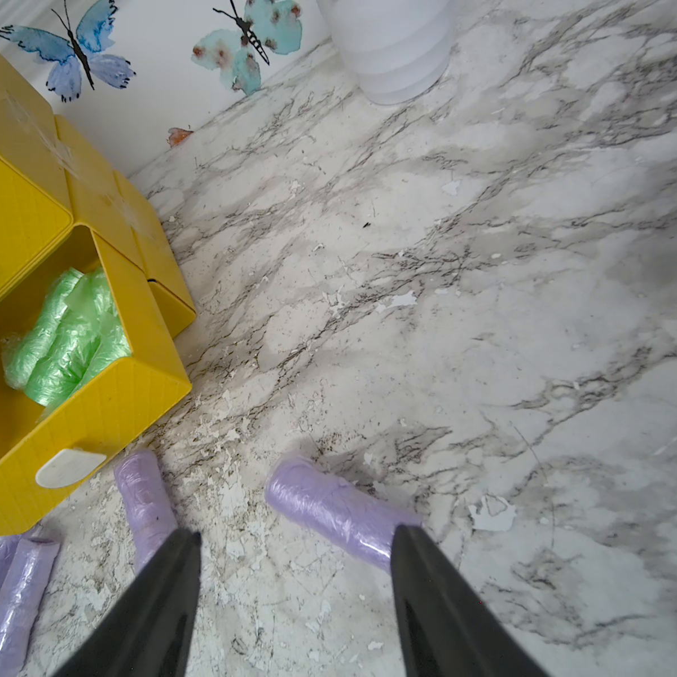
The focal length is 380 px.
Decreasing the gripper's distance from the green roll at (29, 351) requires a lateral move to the left.
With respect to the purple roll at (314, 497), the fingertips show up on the left side of the frame.
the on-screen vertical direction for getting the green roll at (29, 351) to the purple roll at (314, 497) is down
